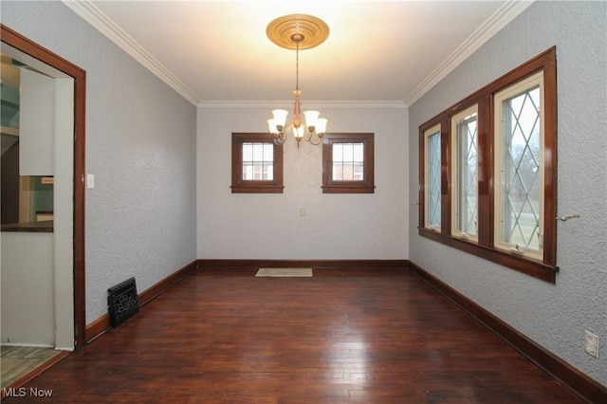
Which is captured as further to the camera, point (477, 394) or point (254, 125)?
point (254, 125)

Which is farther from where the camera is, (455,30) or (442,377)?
(455,30)

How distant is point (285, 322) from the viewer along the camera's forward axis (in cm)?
263

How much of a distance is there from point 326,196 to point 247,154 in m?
1.50

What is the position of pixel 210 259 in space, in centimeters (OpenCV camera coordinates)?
(-153, 94, 462)

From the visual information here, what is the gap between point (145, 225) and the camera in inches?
122

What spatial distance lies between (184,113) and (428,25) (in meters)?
3.28

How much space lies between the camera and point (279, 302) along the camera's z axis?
10.3 ft

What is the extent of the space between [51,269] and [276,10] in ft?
8.77

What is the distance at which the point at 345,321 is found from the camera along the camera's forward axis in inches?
105

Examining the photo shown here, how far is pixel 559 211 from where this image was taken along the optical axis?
5.97ft

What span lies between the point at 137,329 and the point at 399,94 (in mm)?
4341

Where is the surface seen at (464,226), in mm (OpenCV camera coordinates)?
(1782, 268, 3119)

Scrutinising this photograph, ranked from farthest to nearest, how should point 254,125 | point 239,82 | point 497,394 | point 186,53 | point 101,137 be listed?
1. point 254,125
2. point 239,82
3. point 186,53
4. point 101,137
5. point 497,394

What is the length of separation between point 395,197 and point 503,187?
2.18m

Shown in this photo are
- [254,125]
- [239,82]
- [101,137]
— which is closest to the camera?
[101,137]

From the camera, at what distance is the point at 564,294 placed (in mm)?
1792

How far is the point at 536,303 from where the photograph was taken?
6.63ft

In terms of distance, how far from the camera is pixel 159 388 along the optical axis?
1.74 metres

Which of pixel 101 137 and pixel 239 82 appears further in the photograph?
pixel 239 82

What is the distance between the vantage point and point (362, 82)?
374 centimetres

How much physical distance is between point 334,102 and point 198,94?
208 centimetres

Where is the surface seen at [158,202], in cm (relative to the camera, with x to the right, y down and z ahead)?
(-173, 1, 338)
